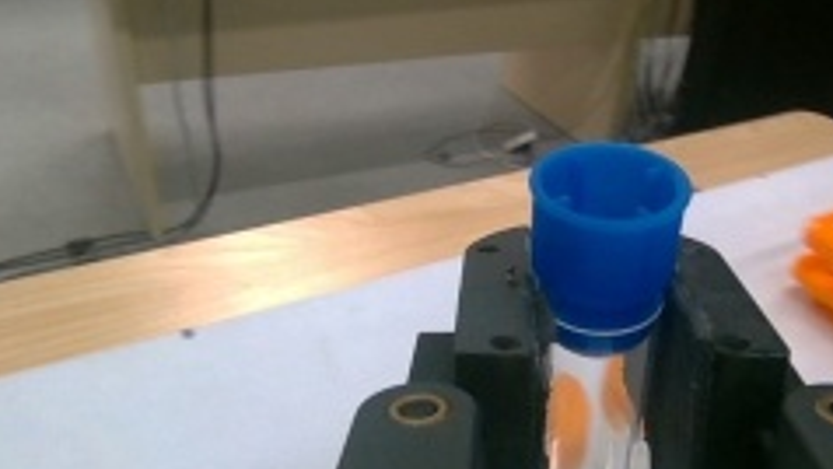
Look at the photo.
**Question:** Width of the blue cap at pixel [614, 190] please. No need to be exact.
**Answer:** 17 millimeters

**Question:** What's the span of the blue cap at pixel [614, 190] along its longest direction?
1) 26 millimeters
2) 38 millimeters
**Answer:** 1)

